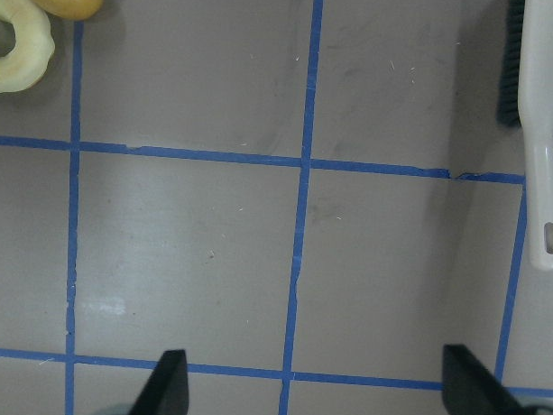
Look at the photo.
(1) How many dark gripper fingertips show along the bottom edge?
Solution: Two dark gripper fingertips show along the bottom edge.
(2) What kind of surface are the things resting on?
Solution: A grey surface with blue grid lines
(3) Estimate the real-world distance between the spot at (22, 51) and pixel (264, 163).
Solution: 25.8 cm.
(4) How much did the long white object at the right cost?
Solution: I can't tell its price from the photo.
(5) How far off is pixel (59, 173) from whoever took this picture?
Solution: 44.7 cm.
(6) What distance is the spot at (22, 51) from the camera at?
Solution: 40.2 cm.
